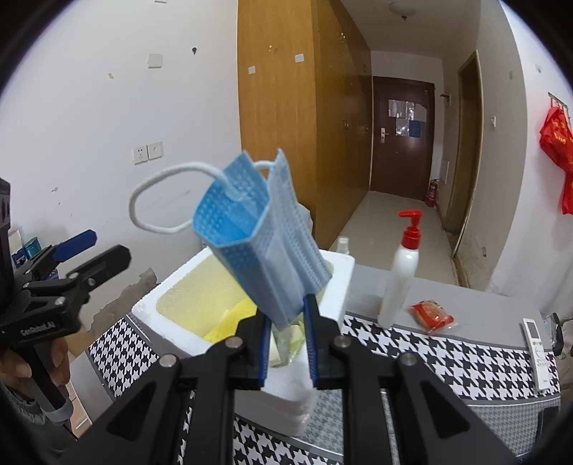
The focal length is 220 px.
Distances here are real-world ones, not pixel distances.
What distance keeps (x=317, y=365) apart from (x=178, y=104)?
4.410ft

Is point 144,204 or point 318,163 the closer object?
point 144,204

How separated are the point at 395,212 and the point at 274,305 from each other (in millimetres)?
3051

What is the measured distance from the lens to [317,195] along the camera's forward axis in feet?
4.688

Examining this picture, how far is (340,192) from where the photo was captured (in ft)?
6.391

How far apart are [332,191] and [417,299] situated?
4.767 ft

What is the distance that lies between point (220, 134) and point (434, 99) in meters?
3.286

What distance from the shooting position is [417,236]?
26.8 centimetres

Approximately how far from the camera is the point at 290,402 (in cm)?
10.8

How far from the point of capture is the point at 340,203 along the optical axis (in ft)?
6.567

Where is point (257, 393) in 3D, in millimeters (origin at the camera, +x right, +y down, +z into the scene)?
(-19, 99, 120)

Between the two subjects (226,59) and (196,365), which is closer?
(196,365)

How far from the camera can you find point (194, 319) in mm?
234

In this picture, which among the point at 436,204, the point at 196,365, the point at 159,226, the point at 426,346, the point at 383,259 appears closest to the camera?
the point at 196,365

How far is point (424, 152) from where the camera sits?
2797 mm

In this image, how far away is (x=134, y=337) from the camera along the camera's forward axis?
1.021 ft

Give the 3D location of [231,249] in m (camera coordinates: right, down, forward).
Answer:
(-0.015, 0.002, 0.060)

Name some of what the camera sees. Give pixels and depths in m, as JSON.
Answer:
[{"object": "foam box", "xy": [340, 286], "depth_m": 0.198}, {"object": "houndstooth cloth", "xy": [447, 357], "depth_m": 0.250}]
